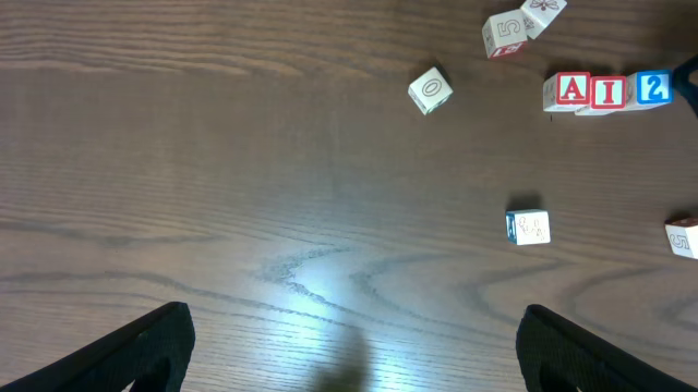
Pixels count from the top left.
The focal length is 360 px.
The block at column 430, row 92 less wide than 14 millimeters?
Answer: no
